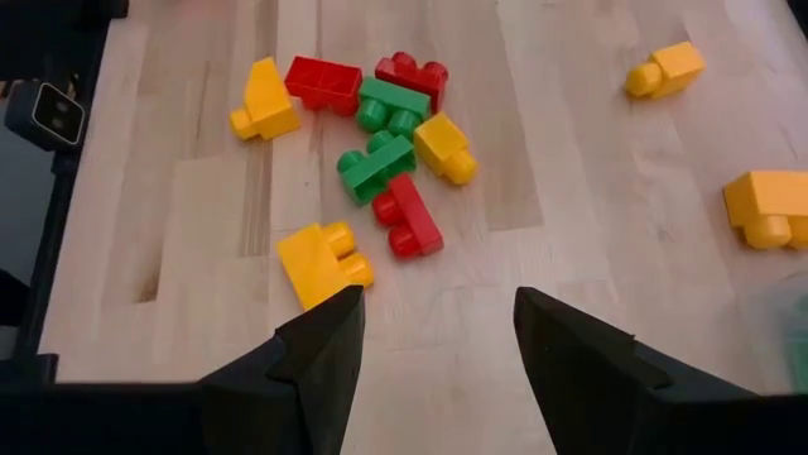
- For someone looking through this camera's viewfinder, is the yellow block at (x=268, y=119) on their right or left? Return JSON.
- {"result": "left"}
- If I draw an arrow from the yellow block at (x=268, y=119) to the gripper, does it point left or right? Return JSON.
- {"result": "right"}
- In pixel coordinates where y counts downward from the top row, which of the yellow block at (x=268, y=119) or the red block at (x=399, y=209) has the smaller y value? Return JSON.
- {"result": "the yellow block"}
